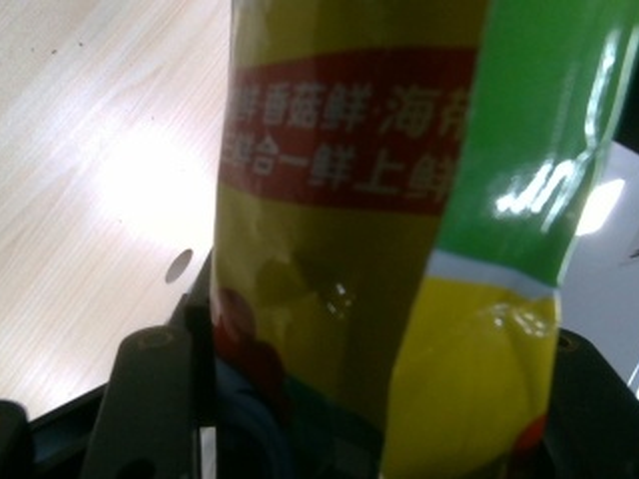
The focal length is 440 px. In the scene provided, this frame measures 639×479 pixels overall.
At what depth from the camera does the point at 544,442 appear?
0.208ft

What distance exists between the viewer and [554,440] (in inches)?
2.43

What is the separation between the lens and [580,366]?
0.240 feet

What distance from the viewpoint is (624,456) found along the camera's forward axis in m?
0.056

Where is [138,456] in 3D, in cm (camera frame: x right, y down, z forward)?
(-2.2, 2.7, 5.2)

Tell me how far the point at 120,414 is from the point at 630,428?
69 mm

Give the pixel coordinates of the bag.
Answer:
(336,230)

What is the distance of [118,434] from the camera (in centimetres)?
5.5

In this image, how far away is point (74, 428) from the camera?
70 millimetres

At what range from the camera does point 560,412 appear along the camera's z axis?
0.208 ft

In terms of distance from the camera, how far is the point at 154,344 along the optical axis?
2.94 inches

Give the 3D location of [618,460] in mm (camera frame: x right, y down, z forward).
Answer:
(37, 27, 56)
